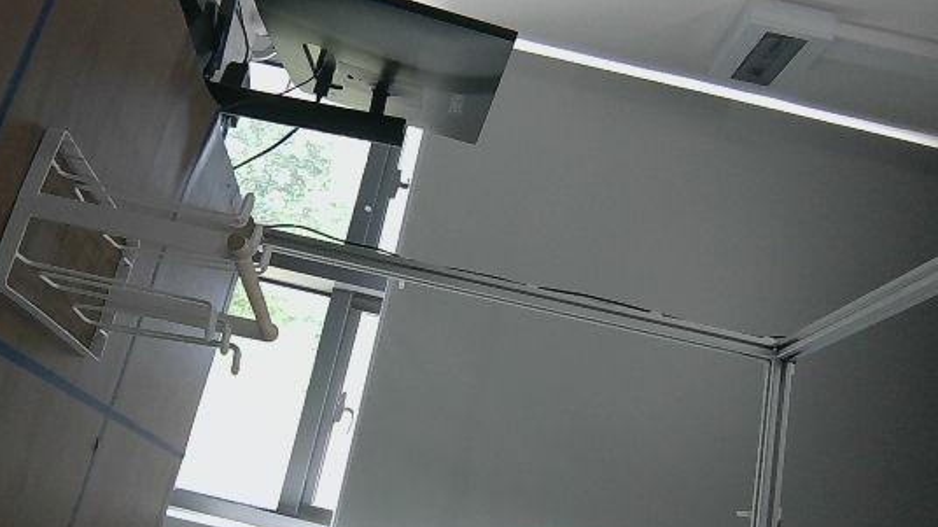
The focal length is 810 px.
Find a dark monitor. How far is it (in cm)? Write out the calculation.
Location: (410, 60)
Opposite edges: (262, 18), (495, 88)
Apparent size = √((495 − 262)² + (88 − 18)²) = 243 px
Physical size ≈ 31.1 cm
Distance = focal length × physical size / apparent size = 810 × 31.1 / 243 = 103.7 cm
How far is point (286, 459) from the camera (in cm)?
268.4
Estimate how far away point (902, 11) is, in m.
2.258
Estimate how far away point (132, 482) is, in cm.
104.8
